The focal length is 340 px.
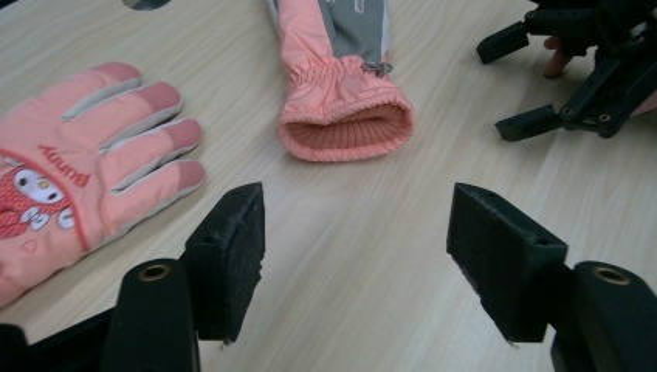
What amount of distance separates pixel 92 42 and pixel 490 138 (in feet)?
1.171

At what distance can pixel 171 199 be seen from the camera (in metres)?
0.218

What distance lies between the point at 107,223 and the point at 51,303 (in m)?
0.058

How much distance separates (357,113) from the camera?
0.224 meters

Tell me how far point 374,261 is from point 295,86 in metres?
0.133

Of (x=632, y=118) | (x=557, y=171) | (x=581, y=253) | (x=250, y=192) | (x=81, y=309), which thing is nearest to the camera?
(x=250, y=192)

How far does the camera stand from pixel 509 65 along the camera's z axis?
1.041 feet

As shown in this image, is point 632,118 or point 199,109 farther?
point 632,118

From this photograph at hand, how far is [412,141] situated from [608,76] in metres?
0.133

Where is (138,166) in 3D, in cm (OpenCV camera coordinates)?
(-12.0, -1.2, 21.3)

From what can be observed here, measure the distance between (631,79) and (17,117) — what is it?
38.0 centimetres

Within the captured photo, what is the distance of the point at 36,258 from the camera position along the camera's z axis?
183 mm

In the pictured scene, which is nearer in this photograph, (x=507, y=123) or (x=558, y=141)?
(x=507, y=123)

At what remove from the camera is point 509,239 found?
7.4cm

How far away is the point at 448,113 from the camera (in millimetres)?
286

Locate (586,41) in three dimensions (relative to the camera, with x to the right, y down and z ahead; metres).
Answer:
(0.201, -0.112, 0.257)

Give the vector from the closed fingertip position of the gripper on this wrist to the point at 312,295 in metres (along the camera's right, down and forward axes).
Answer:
(-0.020, 0.062, 0.097)

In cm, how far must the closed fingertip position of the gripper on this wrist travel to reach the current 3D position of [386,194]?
13.7

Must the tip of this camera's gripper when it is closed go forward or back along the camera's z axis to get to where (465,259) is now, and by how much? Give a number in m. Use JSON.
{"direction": "back", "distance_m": 0.019}

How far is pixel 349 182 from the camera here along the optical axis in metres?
0.248

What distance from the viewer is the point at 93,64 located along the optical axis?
286mm

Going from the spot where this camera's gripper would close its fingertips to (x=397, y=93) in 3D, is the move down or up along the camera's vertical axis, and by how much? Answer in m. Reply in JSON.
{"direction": "up", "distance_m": 0.067}

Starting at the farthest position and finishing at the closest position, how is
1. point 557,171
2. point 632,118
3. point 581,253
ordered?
point 632,118 > point 557,171 > point 581,253

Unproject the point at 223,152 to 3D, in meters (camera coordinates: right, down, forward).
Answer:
(-0.078, -0.025, 0.253)

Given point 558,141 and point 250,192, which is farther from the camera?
point 558,141

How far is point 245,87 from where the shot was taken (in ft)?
0.933
